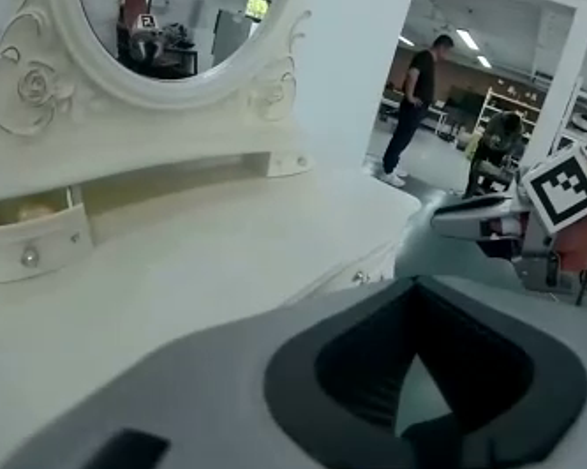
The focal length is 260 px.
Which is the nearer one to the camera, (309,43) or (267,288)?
(267,288)

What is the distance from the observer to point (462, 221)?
0.856 ft

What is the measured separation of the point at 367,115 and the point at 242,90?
689 millimetres

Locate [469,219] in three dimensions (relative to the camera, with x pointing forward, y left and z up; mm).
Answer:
(252, -189, 7)

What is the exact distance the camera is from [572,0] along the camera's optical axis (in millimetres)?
935

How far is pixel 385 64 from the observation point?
96.3cm

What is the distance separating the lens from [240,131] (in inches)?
25.71

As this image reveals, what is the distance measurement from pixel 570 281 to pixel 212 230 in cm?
52.3

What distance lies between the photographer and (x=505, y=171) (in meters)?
2.616

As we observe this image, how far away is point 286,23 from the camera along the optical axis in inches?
21.47

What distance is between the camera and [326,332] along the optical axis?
0.081 m

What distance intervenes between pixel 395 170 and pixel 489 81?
310.1 centimetres

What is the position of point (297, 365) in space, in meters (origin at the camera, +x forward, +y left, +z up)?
(0.069, 0.001, -0.032)

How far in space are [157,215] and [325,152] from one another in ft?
2.231

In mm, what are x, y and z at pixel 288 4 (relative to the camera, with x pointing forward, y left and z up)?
(513, 60, 537)

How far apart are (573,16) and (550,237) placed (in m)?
3.279

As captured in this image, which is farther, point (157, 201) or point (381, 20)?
point (381, 20)

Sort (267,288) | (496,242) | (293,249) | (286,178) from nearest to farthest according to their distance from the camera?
1. (496,242)
2. (267,288)
3. (293,249)
4. (286,178)

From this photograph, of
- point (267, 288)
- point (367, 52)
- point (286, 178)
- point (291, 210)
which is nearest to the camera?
point (267, 288)

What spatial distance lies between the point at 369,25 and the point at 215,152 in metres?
0.747

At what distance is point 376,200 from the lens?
2.242 ft

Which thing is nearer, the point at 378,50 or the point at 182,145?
the point at 182,145

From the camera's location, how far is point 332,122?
0.933 m
